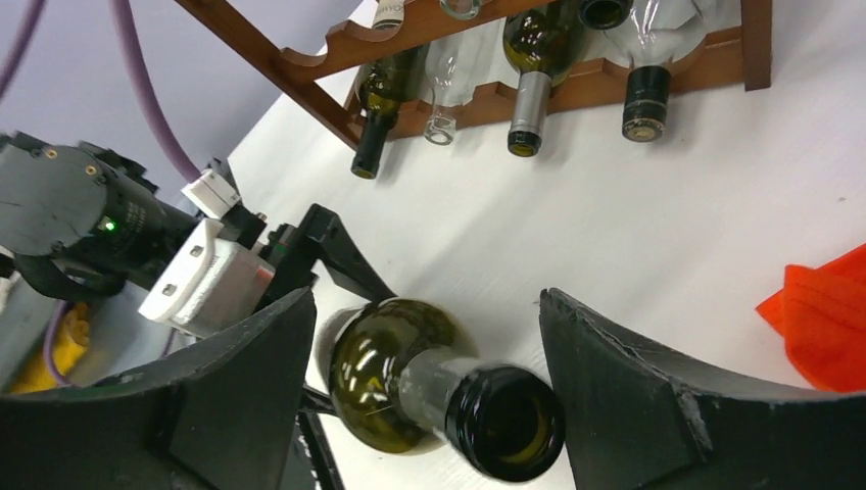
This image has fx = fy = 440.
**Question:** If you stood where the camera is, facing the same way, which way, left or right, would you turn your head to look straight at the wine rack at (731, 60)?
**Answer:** Right

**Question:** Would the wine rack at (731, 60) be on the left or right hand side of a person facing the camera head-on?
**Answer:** Left

